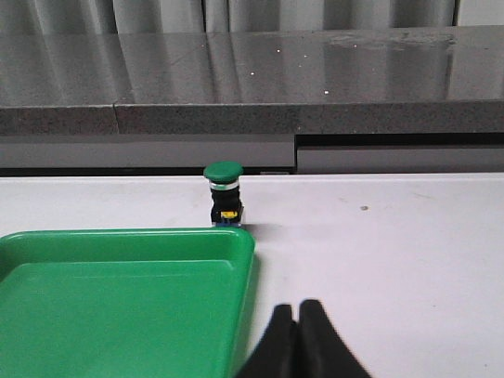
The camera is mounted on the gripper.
In image terms, the vertical direction the green tray seen at column 121, row 319 must move to reach the round green cap seen at column 226, row 171 is up.
The green tray seen at column 121, row 319 lies, in relation to the round green cap seen at column 226, row 171, on the left side of it in the image.
